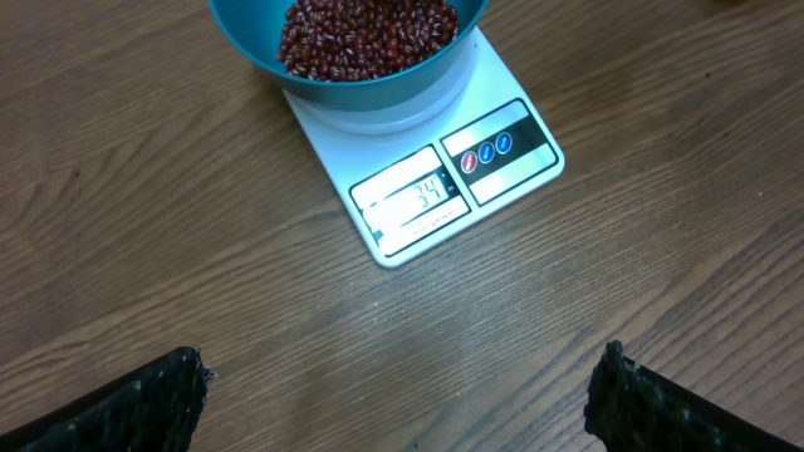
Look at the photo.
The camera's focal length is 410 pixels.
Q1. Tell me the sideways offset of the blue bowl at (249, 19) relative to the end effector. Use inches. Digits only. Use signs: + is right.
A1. -3.8

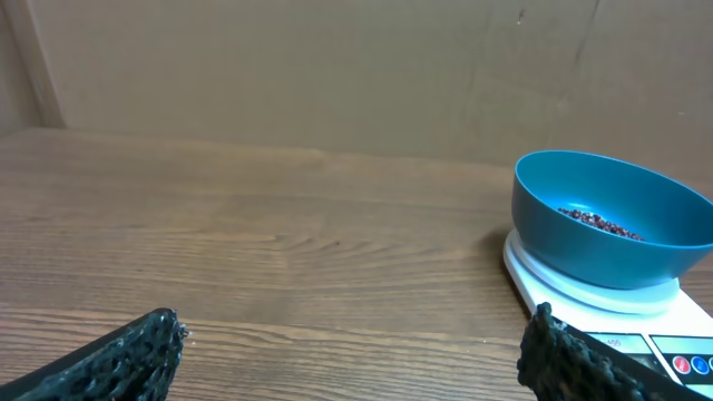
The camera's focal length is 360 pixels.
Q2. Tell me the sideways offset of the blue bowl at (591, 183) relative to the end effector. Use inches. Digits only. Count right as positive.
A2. +10.1

